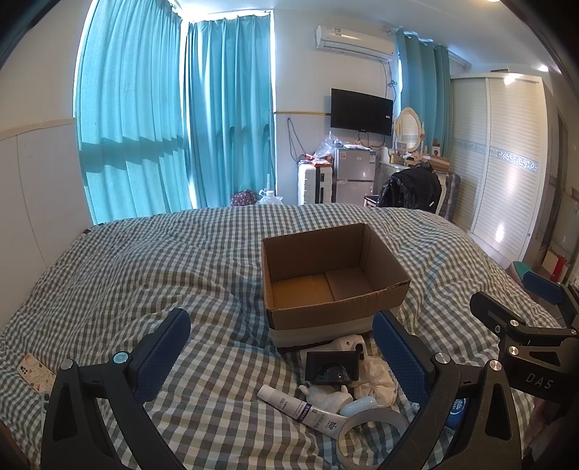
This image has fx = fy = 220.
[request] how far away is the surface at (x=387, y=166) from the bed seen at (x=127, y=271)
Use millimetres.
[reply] Approx. 2346 mm
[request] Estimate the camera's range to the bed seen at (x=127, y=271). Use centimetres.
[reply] Approx. 41.4 cm
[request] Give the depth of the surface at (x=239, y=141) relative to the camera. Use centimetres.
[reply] Approx. 218.4 cm
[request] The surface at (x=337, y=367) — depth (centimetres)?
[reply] Approx. 26.0 cm
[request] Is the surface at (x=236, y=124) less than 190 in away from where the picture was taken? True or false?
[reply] True
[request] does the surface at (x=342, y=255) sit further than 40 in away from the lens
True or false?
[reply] False
